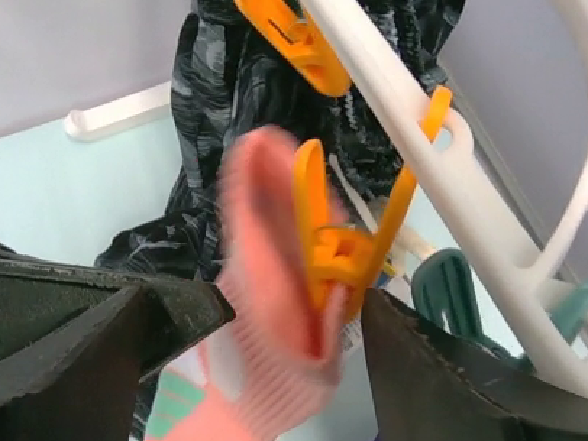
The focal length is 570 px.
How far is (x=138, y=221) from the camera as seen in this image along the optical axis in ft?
1.839

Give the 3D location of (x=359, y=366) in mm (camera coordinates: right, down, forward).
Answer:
(58, 130, 502)

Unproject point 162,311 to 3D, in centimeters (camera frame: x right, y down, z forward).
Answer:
(-3.6, 2.5, 15.3)

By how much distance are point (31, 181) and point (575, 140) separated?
529mm

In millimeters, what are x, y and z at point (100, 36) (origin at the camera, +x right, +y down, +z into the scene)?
(-209, -198, 609)

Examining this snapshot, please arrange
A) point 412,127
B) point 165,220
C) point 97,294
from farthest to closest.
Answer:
point 165,220
point 97,294
point 412,127

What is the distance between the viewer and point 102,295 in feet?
0.496

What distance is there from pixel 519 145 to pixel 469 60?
11.3 cm

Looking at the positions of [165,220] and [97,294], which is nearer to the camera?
[97,294]

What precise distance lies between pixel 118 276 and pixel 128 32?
53.4 cm

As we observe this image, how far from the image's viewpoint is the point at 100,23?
0.596m

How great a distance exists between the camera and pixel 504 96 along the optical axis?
1.949 feet

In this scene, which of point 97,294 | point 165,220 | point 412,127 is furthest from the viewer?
point 165,220

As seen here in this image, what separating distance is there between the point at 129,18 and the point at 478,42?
36.8 centimetres

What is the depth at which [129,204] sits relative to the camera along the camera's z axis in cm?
56.7

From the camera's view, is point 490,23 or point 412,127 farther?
point 490,23

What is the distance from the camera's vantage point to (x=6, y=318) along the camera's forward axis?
153mm

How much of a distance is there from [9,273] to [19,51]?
51.5cm

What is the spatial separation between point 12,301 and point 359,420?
38.8cm

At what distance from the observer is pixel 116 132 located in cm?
60.1

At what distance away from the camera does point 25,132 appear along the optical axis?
0.603 meters

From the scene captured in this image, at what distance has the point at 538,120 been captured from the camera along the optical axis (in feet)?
1.843
